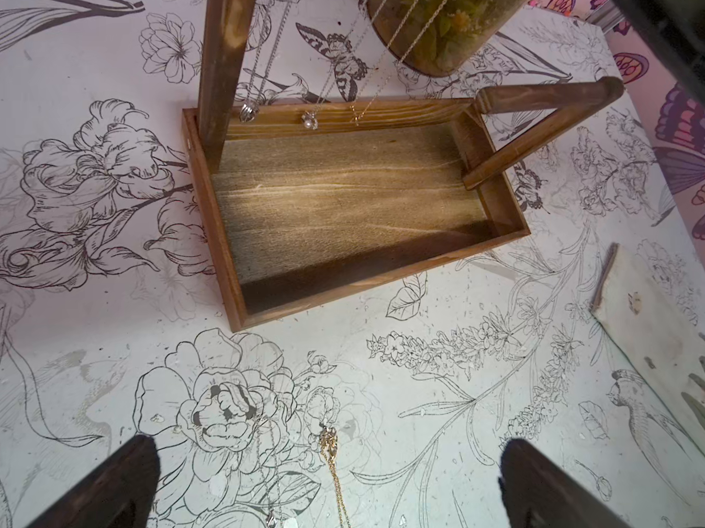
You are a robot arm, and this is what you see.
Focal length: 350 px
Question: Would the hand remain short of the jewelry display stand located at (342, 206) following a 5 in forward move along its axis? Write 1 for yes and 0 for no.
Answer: 1

